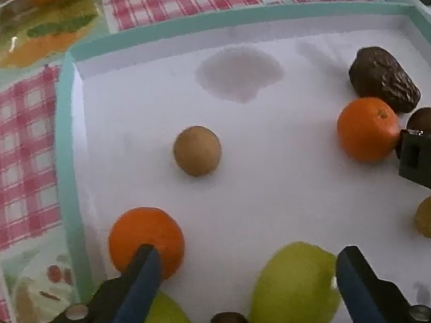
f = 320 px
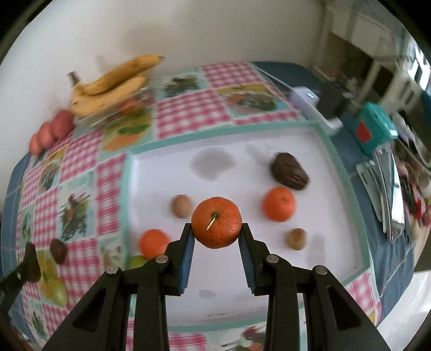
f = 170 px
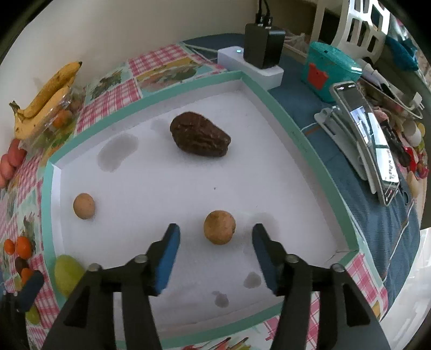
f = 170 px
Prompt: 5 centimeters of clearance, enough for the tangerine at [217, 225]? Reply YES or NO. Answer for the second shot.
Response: YES

